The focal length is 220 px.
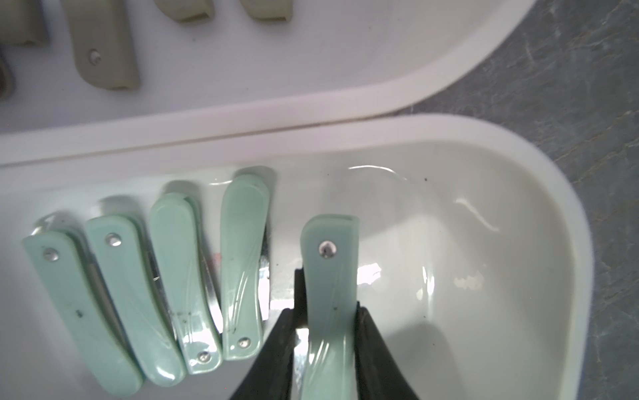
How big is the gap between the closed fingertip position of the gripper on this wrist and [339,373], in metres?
0.017

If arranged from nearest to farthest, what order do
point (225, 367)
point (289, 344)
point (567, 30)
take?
point (289, 344) → point (567, 30) → point (225, 367)

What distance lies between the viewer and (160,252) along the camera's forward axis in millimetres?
113

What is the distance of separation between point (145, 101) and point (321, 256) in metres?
0.106

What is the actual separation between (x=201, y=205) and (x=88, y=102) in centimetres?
6.8

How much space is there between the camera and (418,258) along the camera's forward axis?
0.131 meters

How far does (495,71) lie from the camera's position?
0.368 feet

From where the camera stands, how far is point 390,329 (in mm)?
140

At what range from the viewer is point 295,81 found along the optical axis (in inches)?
4.04

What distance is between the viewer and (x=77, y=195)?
115mm

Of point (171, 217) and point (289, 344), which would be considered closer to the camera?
point (289, 344)

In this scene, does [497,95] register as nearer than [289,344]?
No

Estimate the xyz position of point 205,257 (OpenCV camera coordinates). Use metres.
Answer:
(-0.063, 0.032, 0.124)

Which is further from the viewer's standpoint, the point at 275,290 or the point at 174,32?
the point at 275,290

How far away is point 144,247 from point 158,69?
83 millimetres

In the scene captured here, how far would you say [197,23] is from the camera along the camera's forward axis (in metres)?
0.098

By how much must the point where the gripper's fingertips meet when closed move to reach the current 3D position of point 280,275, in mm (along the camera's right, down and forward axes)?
(-23, -7, 36)

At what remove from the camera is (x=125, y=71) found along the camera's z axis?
9.9 cm

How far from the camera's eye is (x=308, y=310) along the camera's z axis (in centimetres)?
8.7

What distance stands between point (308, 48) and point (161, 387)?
8.17 inches

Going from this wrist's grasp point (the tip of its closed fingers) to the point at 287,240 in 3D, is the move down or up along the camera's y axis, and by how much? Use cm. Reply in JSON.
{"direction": "up", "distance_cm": 2.7}

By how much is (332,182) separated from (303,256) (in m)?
0.047

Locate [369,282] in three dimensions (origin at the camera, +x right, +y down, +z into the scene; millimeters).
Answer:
(30, 48, 133)

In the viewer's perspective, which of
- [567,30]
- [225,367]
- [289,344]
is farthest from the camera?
[225,367]

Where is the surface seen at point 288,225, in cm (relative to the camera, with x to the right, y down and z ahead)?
(-1.7, 1.5, 12.4)

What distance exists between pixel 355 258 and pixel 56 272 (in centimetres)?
15.2

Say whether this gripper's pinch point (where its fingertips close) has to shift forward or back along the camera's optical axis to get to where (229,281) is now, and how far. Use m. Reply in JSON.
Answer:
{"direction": "forward", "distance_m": 0.026}
